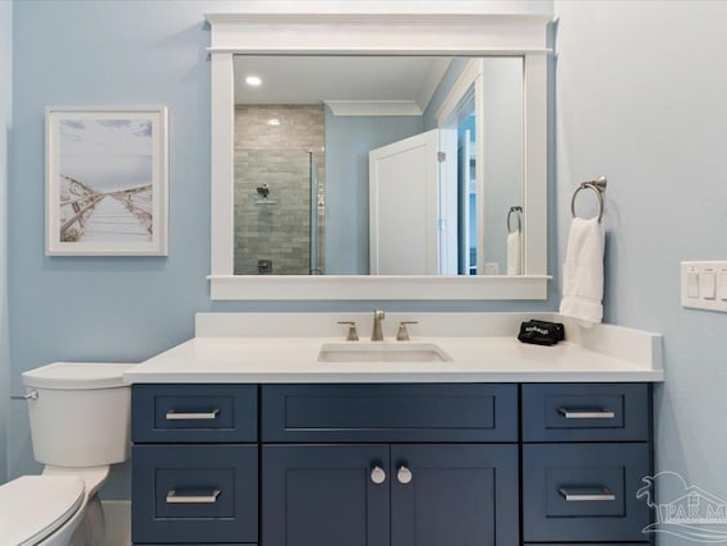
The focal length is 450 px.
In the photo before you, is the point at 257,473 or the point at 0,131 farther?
the point at 0,131

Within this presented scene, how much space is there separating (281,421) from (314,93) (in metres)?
1.24

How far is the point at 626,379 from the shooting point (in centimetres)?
122

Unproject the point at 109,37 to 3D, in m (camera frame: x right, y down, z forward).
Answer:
(-1.00, -0.92, 1.75)

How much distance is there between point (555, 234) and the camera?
71.9 inches

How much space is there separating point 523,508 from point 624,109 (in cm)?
116

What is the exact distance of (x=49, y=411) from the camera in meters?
1.50

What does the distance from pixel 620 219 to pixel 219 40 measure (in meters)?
1.57

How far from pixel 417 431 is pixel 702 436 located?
2.16ft

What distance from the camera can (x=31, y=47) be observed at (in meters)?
1.74

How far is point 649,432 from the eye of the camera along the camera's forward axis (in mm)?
1227

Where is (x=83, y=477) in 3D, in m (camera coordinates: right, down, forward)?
(-0.95, 0.69, 1.51)

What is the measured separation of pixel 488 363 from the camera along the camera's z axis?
50.5 inches

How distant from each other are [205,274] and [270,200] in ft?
1.28

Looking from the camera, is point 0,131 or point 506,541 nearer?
point 506,541

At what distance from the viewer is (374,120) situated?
5.90 ft

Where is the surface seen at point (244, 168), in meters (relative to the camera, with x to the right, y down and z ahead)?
(-0.47, -0.41, 1.77)

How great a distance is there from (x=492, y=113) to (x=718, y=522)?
1.45 metres

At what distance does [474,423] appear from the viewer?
1206mm

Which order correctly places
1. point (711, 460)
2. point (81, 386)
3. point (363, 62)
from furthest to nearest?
point (363, 62)
point (81, 386)
point (711, 460)

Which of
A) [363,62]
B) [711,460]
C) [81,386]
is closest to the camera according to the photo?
[711,460]

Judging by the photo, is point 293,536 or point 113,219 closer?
point 293,536

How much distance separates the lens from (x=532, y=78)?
1811mm
